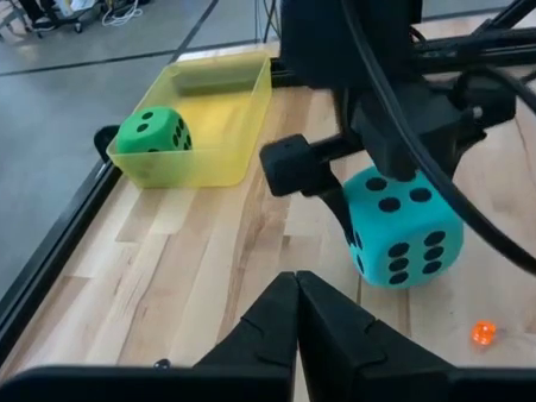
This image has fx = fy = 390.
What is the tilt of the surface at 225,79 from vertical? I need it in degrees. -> about 7 degrees
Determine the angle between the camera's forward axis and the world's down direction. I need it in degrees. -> about 46 degrees
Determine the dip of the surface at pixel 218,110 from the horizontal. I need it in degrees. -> about 1 degree
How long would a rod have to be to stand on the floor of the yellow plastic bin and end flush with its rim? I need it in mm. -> about 63 mm
